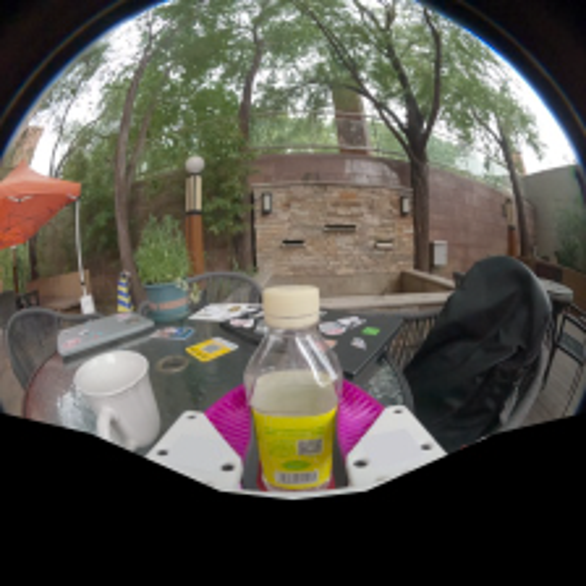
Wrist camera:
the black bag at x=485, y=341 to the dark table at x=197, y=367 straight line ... 1.7 feet
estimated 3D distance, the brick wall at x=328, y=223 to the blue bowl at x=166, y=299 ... 9.9 feet
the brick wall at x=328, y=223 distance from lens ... 10.8 feet
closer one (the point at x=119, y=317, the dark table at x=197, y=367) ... the dark table at x=197, y=367
